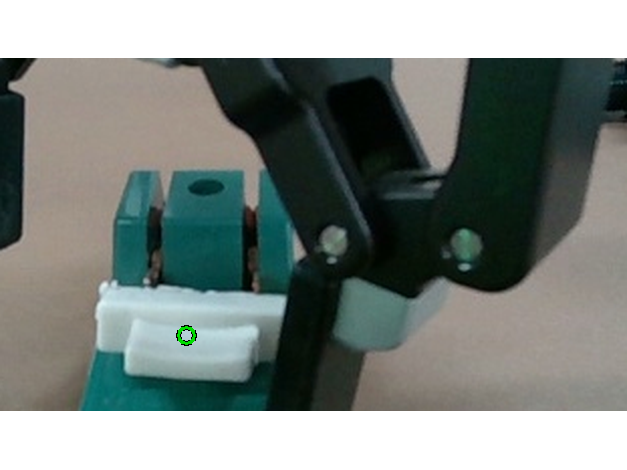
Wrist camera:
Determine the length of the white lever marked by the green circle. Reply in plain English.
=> I'd guess 2.4 centimetres.
